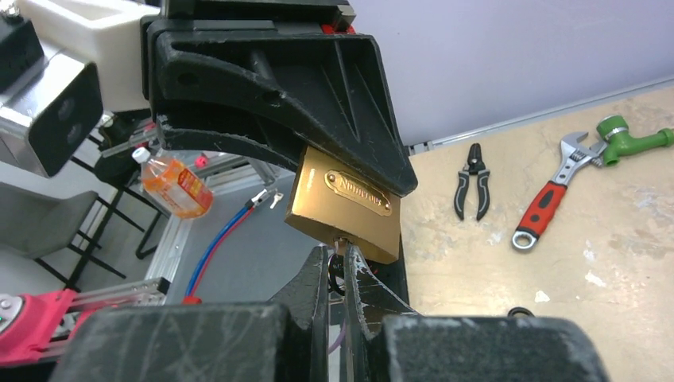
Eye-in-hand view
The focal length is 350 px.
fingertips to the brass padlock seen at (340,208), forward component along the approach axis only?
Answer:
The brass padlock seen at (340,208): 1.8 cm.
